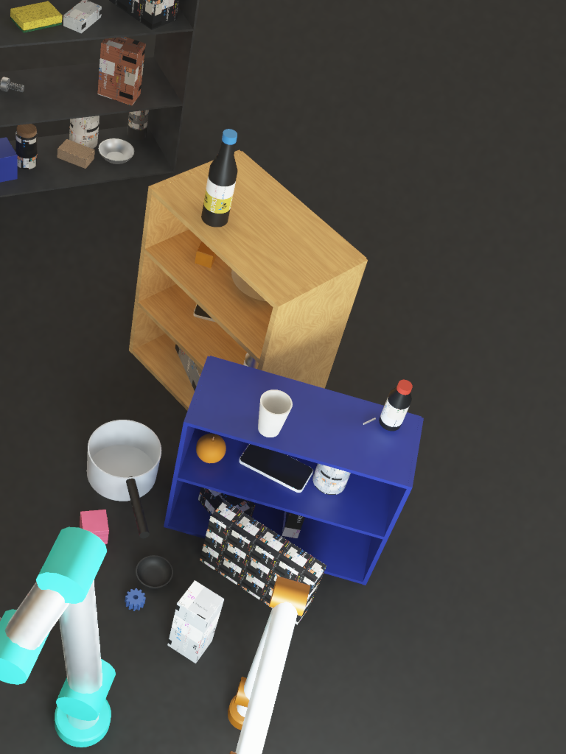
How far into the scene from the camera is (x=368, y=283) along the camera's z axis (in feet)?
10.454

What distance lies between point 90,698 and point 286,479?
64.8 cm

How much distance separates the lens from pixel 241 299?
2514 millimetres

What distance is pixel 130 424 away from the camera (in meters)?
2.582

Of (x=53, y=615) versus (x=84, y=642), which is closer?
(x=53, y=615)

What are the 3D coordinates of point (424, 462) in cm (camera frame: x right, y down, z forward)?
(36.1, 22.0, 278.2)

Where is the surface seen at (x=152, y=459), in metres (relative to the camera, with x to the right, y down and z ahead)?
(-0.313, 0.198, 2.613)

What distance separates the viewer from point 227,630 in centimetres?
237.0

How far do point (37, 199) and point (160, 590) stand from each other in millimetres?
1319

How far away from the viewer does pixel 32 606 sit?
1.755 m

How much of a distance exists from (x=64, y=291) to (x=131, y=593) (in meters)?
0.948

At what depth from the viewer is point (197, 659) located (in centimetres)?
229.3

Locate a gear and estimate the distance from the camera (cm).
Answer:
(135, 599), 235.1 cm

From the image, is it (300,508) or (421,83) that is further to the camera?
(421,83)

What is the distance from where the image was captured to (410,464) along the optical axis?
225.8 cm

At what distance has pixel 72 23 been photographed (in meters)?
2.858

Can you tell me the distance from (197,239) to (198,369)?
13.00 inches

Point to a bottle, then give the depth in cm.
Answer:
(221, 182), 229.6 cm

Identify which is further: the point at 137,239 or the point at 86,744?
the point at 137,239
